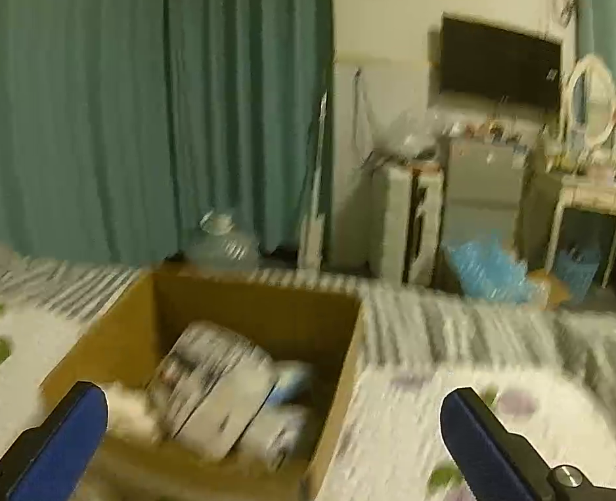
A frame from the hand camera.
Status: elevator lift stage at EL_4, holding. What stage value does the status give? The status gives the lift stage as EL_4.
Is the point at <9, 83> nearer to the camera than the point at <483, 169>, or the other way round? The point at <9, 83>
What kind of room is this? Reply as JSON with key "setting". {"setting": "bedroom"}
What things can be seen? An open cardboard box with items inside, a bed with patterned covers, green curtains, a wall-mounted TV, a small fridge, a dressing table with a mirror, and a blue plastic bag are in view.
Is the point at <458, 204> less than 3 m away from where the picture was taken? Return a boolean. True
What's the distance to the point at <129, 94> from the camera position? Roughly 1.62 m
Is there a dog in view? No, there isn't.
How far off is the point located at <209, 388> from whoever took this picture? Roughly 0.27 m
